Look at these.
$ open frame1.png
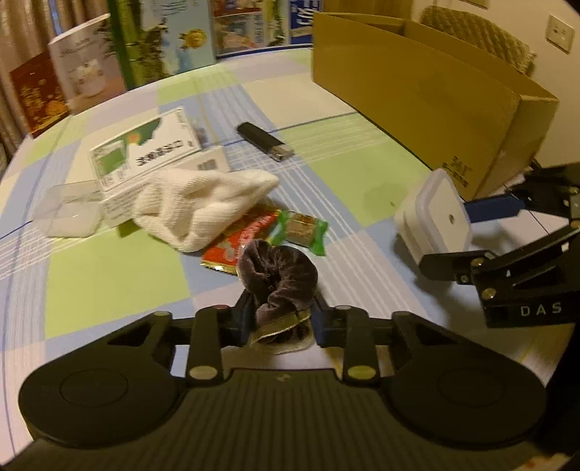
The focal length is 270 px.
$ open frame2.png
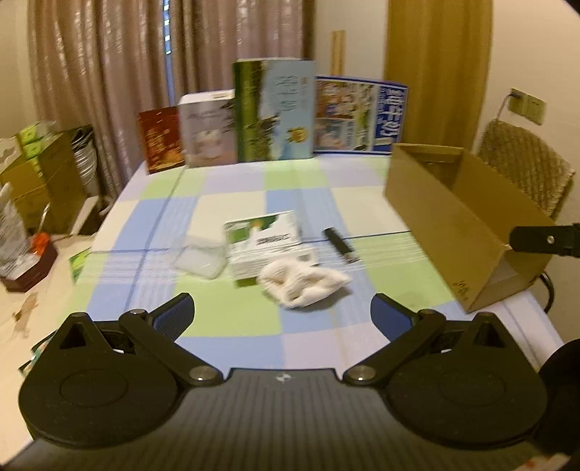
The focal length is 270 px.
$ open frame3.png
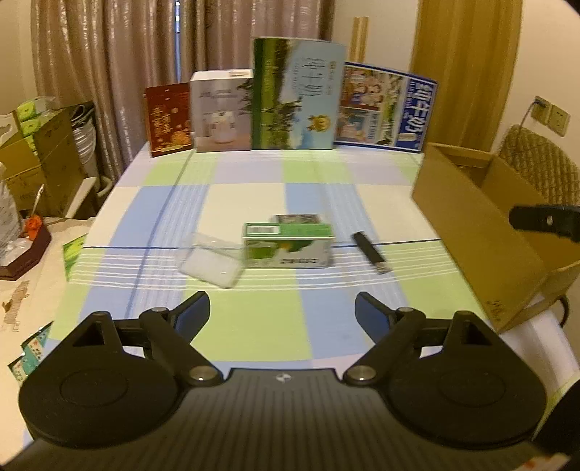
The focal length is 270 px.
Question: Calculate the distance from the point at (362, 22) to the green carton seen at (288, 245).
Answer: Around 1029 millimeters

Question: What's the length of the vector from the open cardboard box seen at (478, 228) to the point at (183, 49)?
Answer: Around 1475 millimeters

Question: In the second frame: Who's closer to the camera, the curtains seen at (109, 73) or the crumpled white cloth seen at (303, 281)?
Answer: The crumpled white cloth

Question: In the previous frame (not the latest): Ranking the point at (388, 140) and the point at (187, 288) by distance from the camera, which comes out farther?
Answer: The point at (388, 140)

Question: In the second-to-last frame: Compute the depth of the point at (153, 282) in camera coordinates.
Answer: Around 384 millimeters

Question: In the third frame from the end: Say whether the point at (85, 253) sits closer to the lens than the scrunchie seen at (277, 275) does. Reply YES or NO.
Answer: NO

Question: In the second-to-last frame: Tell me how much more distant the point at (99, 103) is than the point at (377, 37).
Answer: Around 508 millimeters

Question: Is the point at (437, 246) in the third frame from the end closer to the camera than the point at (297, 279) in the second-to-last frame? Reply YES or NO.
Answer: YES

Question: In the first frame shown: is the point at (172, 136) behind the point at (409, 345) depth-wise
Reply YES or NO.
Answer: YES

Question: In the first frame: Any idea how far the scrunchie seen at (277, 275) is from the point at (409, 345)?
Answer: Around 91 millimeters

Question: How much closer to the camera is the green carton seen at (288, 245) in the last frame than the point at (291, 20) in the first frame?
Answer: 162 millimeters

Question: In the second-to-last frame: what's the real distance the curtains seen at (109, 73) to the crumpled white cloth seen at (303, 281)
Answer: Around 1616 millimeters

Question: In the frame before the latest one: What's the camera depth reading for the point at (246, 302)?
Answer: Around 364 millimeters

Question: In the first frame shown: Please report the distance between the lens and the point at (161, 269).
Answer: Around 200 millimeters

